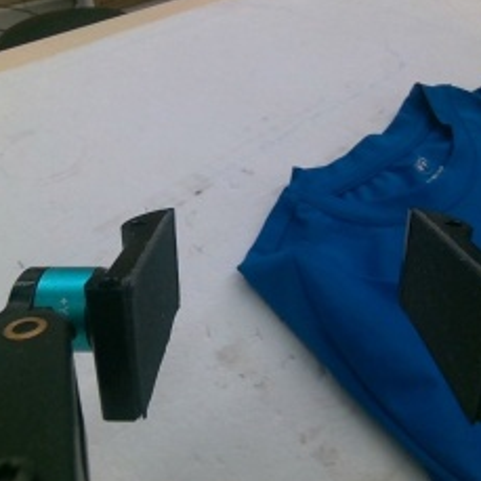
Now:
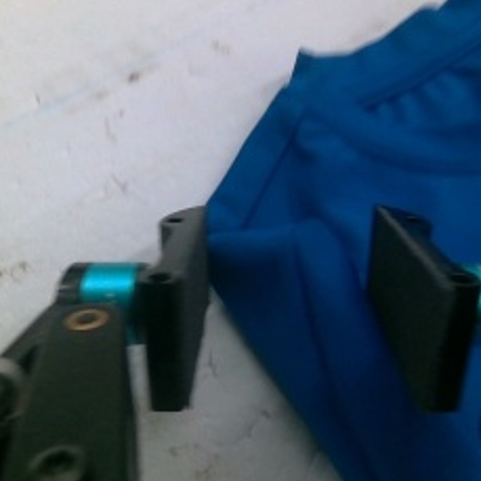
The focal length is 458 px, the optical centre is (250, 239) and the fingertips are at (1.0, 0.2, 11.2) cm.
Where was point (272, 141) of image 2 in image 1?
[281, 216]
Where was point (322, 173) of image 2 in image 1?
[313, 230]
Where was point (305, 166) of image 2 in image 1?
[302, 228]
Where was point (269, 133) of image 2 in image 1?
[280, 211]
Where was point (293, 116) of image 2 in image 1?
[292, 201]
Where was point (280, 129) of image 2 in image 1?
[285, 208]
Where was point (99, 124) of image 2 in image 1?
[181, 219]
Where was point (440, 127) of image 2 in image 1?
[384, 199]
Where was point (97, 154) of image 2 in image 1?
[182, 234]
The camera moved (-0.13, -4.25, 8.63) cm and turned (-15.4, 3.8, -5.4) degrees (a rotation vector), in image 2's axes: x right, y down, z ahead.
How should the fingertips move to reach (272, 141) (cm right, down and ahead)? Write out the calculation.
Match in image 1: (281, 216)
Lens distortion: small
With the camera's turn undone = (281, 216) rotated by (15.4, -3.8, 5.4) degrees = (259, 90)
Parallax in y = 90 - 141 = -51 px
Pixels from centre = 90 - 239 = -149 px
Depth = (focal length * move down - pixels from centre * move ahead) / parallax = (458 * (-4.25) - (-149) * 8.63) / (-51) = (-1946.5 - (-1285.87)) / (-51) = -660.63 / (-51) = 13.0 cm
Right of the camera = (x - centre x) * depth / focal length = (272 - 250) * 13.0 / 458 = 0.6 cm
Down from the camera = (y - centre y) * depth / focal length = (141 - 239) * 13.0 / 458 = -2.8 cm
From the fingertips = (right, down, depth) - fingertips = (0.6, -2.8, 13.0) - (1.0, 0.2, 11.2) = (-0.4, -3.0, 1.8) cm
Is that point where the fingertips would close? no
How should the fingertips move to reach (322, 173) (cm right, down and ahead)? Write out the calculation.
Match in image 1: (313, 230)
Lens distortion: small
With the camera's turn undone = (313, 230) rotated by (15.4, -3.8, 5.4) degrees = (291, 109)
Parallax in y = 109 - 173 = -64 px
Pixels from centre = 109 - 239 = -130 px
Depth = (focal length * move down - pixels from centre * move ahead) / parallax = (458 * (-4.25) - (-130) * 8.63) / (-64) = (-1946.5 - (-1121.9)) / (-64) = -824.6 / (-64) = 12.9 cm
Right of the camera = (x - centre x) * depth / focal length = (322 - 250) * 12.9 / 458 = 2.0 cm
Down from the camera = (y - centre y) * depth / focal length = (173 - 239) * 12.9 / 458 = -1.9 cm
From the fingertips = (right, down, depth) - fingertips = (2.0, -1.9, 12.9) - (1.0, 0.2, 11.2) = (1.0, -2.1, 1.7) cm
Is that point where the fingertips would close? no
